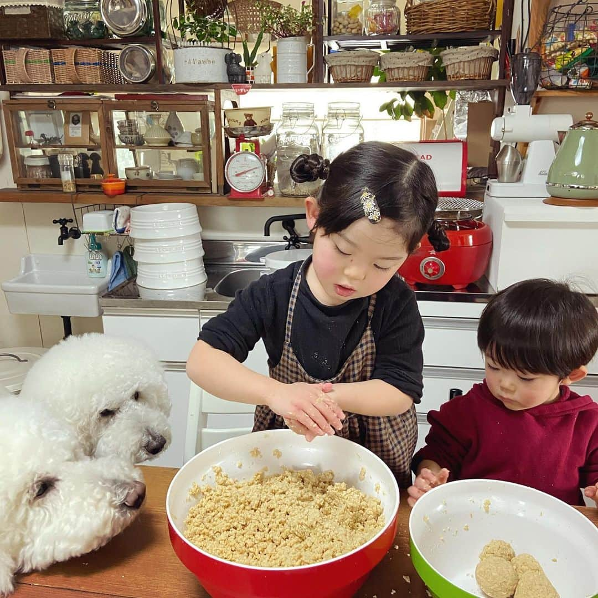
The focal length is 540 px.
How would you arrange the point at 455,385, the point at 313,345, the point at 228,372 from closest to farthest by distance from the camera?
the point at 228,372
the point at 313,345
the point at 455,385

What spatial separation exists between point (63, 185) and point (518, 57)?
1.84m

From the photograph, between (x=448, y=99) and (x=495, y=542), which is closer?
(x=495, y=542)

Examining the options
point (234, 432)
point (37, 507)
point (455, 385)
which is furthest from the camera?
point (455, 385)

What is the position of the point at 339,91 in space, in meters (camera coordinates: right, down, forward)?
(0.17, -0.86, 2.21)

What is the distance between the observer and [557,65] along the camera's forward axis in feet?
6.48

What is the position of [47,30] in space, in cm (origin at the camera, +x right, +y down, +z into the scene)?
(-98, -105, 209)

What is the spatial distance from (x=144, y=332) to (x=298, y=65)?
1173mm

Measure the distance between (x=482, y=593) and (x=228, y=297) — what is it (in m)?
1.46

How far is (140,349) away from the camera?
39.0 inches

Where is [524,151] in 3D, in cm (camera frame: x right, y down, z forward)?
(92, -60, 218)

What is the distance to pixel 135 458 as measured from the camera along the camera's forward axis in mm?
915

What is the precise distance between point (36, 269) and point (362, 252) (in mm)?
2270

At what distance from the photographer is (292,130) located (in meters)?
2.20

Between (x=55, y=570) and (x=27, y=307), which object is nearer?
(x=55, y=570)

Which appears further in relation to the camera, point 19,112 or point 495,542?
point 19,112

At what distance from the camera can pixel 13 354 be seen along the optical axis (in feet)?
7.66

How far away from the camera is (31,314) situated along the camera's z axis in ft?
7.57

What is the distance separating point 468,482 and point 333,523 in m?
0.21

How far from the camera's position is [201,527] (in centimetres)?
68

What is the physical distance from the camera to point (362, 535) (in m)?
0.68

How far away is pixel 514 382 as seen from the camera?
92cm

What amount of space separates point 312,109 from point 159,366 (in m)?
1.52
